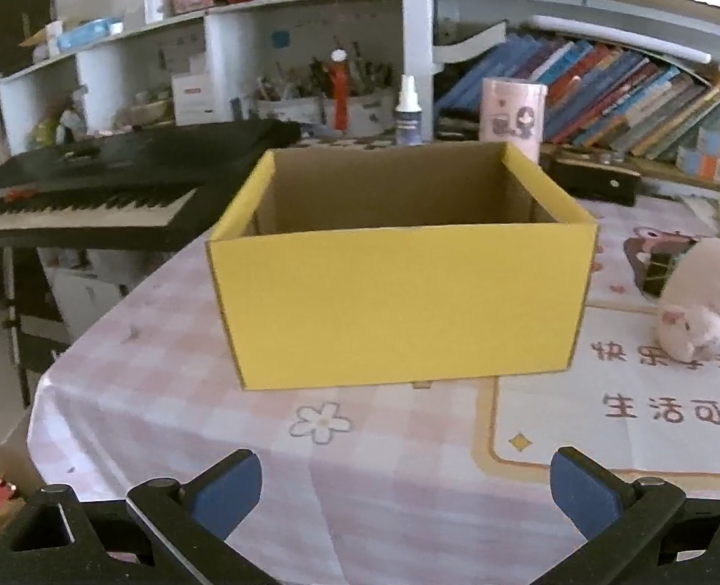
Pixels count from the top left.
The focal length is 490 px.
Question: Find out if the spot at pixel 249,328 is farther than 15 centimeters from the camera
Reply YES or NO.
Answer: YES

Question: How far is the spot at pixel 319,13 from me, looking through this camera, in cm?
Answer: 98.2 centimeters

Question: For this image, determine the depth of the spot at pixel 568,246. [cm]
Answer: 28.5 centimeters

